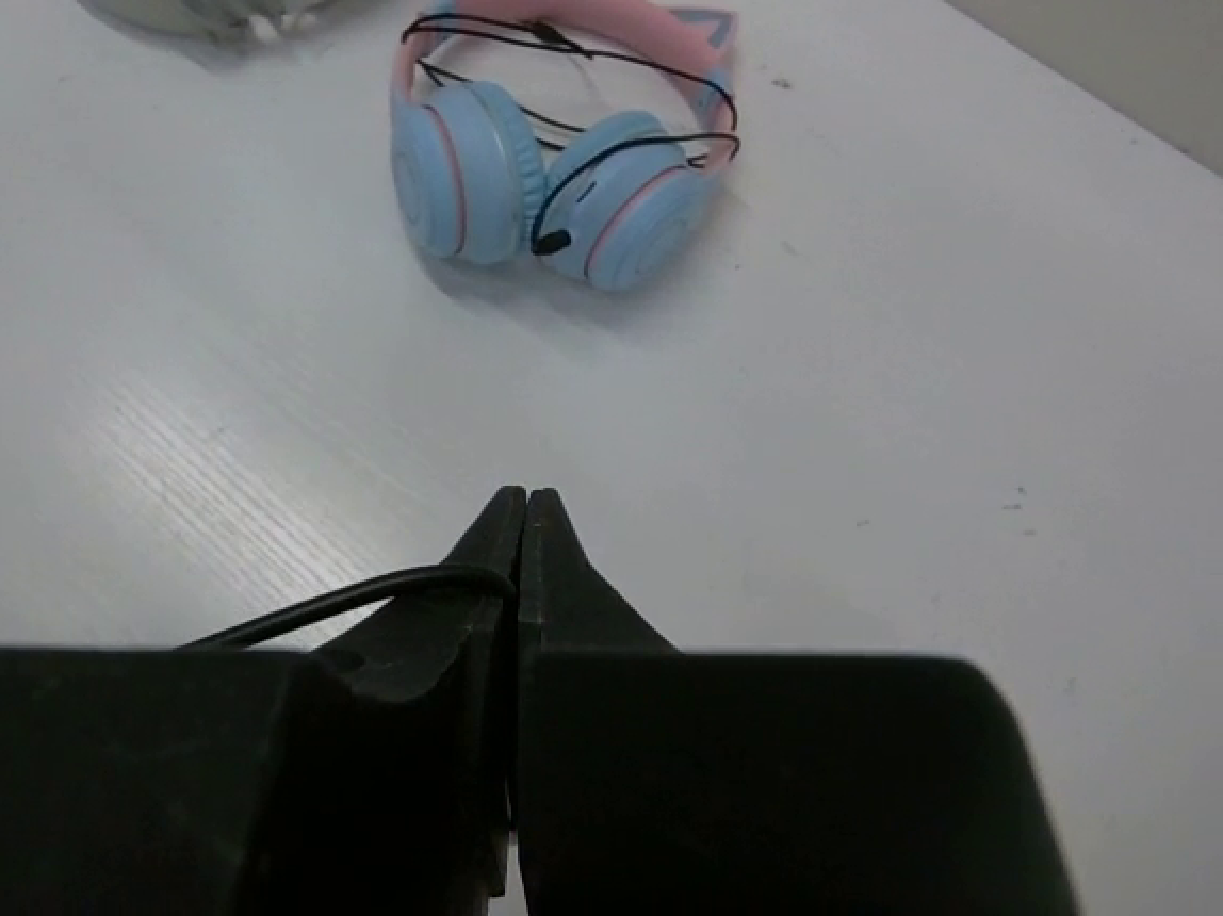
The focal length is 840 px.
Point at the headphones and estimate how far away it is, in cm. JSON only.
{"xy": [606, 214], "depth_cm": 35.9}
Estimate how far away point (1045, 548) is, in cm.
40.2
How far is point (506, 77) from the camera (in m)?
0.465
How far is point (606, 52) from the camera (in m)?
0.475
